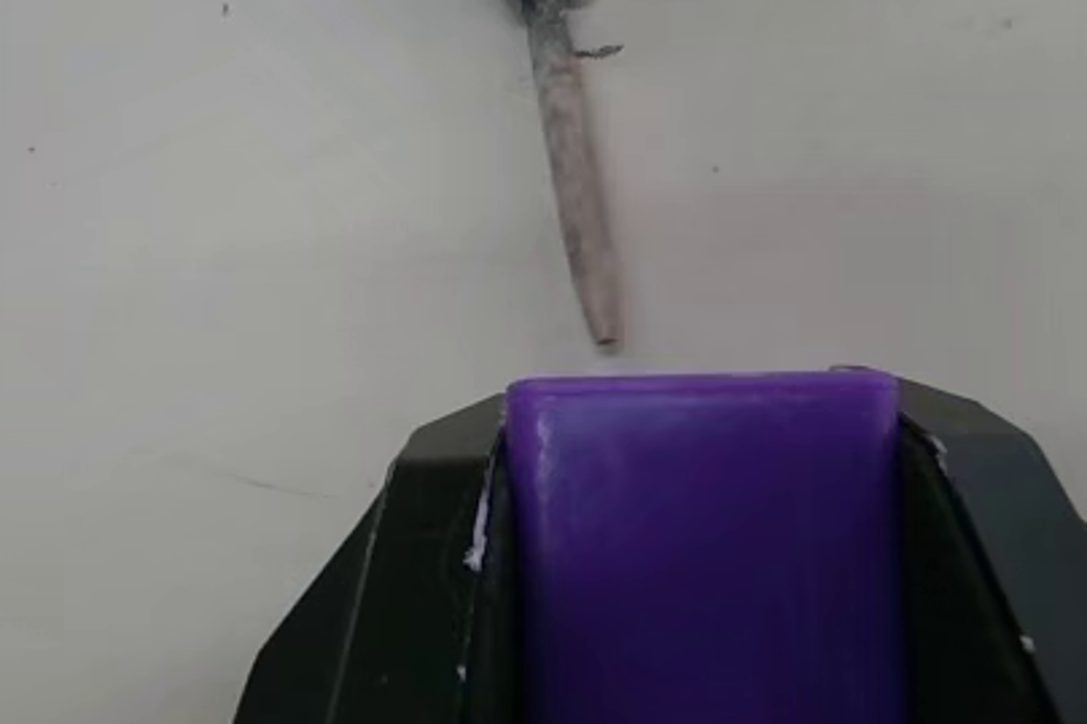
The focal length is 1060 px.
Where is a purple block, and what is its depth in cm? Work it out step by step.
Location: (703, 520)
Endpoints: (522, 584), (898, 573)
Size in the image = sqrt((898 - 522)^2 + (584 - 573)^2) = 376 px
True size ≈ 2.7 cm
Distance = focal length * true size / size in the image = 1060 * 2.7 / 376 = 7.6 cm
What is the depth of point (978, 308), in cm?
10.7
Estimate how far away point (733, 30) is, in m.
0.117
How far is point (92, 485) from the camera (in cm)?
10.4
